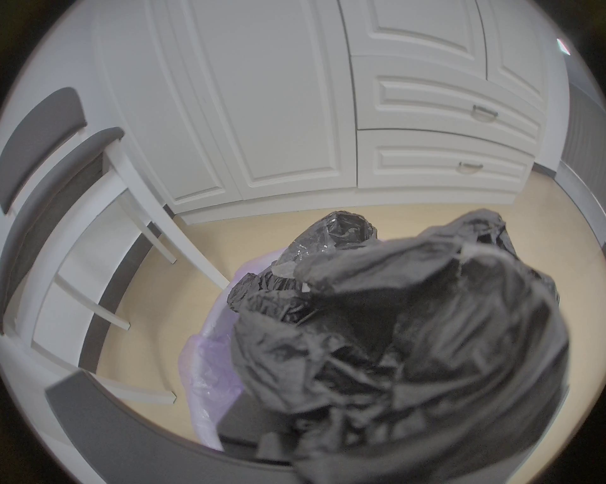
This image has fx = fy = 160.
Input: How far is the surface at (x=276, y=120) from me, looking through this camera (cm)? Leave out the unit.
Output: 36.5
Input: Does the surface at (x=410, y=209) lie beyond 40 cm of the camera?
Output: Yep
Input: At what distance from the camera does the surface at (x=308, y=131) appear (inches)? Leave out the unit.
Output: 15.1
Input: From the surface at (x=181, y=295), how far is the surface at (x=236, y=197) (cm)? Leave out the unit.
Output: 39.4
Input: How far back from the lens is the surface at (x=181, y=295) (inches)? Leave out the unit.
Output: 17.5
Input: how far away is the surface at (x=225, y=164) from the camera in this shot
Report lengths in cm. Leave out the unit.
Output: 46.7
